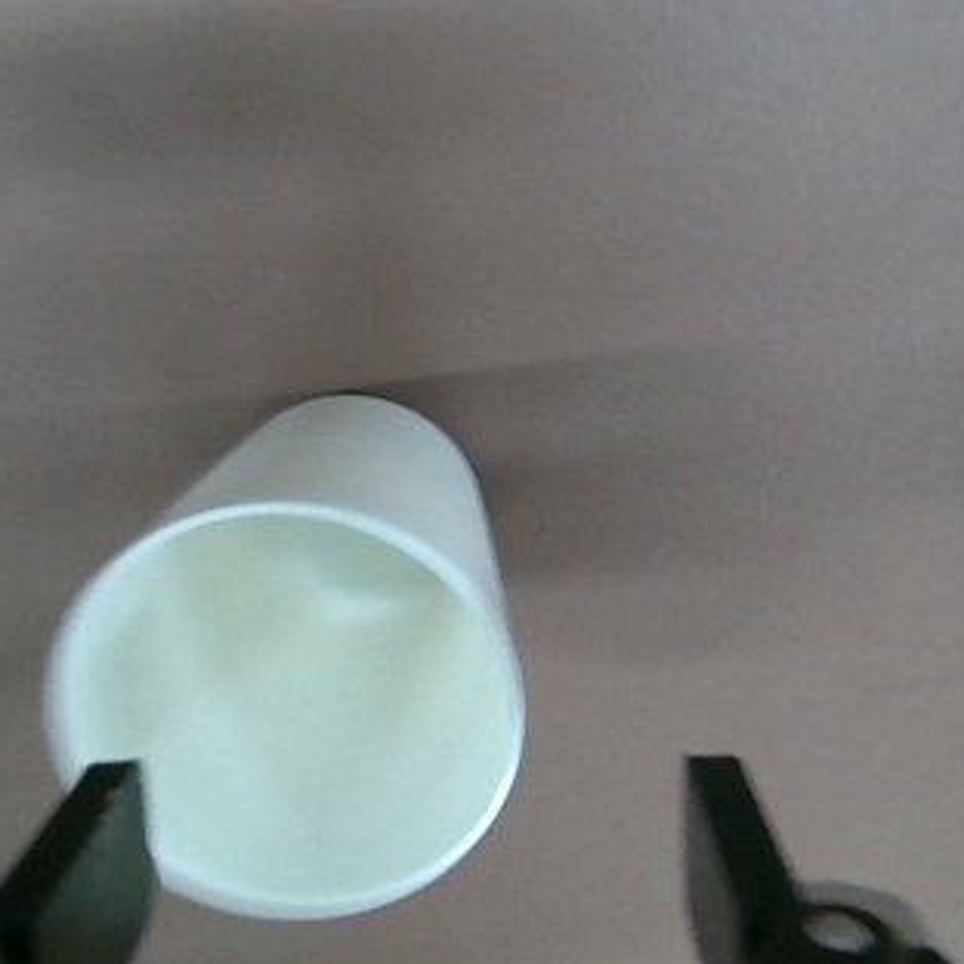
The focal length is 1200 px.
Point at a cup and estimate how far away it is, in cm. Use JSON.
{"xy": [298, 699], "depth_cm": 22.7}
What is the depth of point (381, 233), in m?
0.24
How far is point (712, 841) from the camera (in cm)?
13.2
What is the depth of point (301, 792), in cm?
21.2
